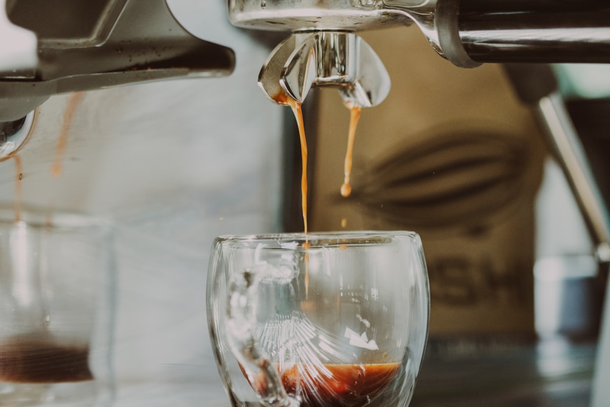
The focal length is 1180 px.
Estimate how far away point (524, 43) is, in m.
0.317
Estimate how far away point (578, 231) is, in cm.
52.7
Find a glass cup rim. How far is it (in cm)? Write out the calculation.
Position in the image: (322, 237)
Edges: (215, 241), (419, 237)
Span in the image = √((419 - 215)² + (241 - 237)²) = 204 px
Physical span ≈ 6.3 cm
Distance from the camera = focal length × physical span / span in the image = 1180 × 6.3 / 204 = 36.4 cm
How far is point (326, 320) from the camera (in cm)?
35.3
